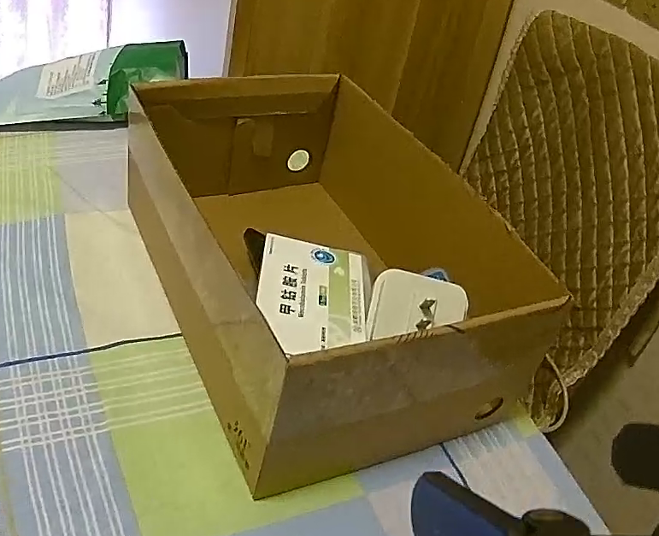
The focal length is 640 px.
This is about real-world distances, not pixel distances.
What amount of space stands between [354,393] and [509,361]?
0.405ft

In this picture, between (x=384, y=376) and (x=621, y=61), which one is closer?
(x=384, y=376)

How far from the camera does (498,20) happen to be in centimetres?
102.5

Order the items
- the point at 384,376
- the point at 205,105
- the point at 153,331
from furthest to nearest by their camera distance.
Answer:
the point at 205,105
the point at 153,331
the point at 384,376

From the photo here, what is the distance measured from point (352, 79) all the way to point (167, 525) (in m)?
0.775

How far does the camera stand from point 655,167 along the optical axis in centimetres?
76.7

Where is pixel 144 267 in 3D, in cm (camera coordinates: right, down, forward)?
(-15.7, -0.2, 52.7)

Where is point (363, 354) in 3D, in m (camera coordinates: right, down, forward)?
(0.018, 0.043, 0.323)

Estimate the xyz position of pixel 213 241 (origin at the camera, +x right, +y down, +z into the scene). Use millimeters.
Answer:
(-68, -16, 369)

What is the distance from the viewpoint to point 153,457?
0.387m

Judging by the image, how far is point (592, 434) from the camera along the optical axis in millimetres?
990

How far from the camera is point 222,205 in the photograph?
0.616 m

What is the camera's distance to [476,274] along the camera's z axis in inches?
19.04

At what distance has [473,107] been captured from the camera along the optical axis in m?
1.133

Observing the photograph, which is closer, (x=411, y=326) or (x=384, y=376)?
(x=384, y=376)

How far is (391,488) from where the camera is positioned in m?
0.409

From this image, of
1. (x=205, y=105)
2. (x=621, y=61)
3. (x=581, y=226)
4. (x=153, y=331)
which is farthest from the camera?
(x=581, y=226)

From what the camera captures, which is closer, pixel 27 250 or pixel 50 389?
pixel 50 389

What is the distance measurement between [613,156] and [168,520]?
75.3cm

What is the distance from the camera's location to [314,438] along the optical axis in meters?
0.357

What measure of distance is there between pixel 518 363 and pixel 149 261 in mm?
315

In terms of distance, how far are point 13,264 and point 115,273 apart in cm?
9.0

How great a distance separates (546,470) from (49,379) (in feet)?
1.227
